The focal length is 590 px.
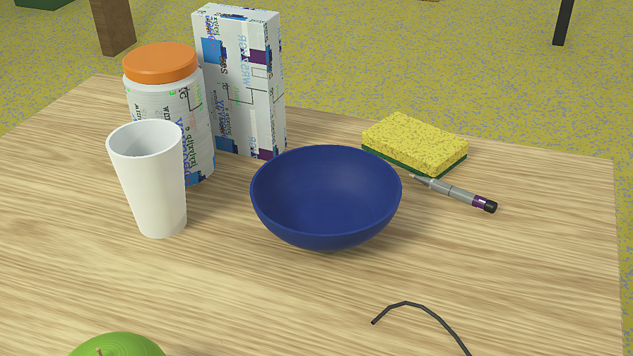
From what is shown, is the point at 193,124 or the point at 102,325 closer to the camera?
the point at 102,325

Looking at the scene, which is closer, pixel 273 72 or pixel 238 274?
pixel 238 274

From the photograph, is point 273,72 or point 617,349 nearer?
point 617,349

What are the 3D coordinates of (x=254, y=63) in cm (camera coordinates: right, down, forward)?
(-6.7, -12.4, 63.4)

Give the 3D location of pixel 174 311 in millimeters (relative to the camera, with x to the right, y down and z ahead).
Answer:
(-126, 118, 520)

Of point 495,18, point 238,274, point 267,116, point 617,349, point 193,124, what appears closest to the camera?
point 617,349

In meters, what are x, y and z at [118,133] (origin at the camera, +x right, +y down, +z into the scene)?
(-0.192, -0.043, 0.568)

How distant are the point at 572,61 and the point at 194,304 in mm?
2182

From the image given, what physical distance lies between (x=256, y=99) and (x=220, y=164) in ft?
0.316

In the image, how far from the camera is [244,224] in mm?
613

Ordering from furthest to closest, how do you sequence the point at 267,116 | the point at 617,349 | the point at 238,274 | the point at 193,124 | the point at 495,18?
the point at 495,18
the point at 267,116
the point at 193,124
the point at 238,274
the point at 617,349

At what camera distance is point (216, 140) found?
2.365ft

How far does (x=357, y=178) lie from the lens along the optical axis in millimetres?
638

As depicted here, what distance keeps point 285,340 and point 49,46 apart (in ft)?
7.930

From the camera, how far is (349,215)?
0.615 metres

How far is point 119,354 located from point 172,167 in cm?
20.6

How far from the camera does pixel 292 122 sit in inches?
30.71

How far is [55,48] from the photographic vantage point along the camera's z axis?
2505mm

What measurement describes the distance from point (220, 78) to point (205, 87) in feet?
0.090

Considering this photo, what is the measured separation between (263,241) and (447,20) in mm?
2326

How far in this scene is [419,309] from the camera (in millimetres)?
517

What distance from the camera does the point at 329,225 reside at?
0.603 metres

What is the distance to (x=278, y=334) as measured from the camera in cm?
49.7
